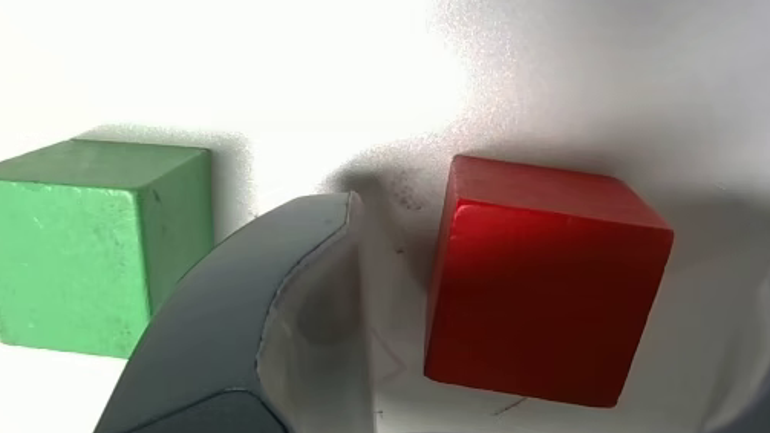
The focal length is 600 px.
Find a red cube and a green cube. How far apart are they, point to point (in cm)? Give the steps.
Red cube: at (550, 277), depth ≈ 11.1 cm
Green cube: at (84, 245), depth ≈ 12.4 cm
Difference in the image plane ≈ 9.3 cm
Depth difference = 12.4 - 11.1 = 1.3 cm
Distance = sqrt(difference in the image plane^2 + depth difference^2) = sqrt(9.3^2 + 1.3^2) = 9.4 cm
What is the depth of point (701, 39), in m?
0.13
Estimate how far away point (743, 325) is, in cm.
15.0
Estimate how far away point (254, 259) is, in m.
0.10
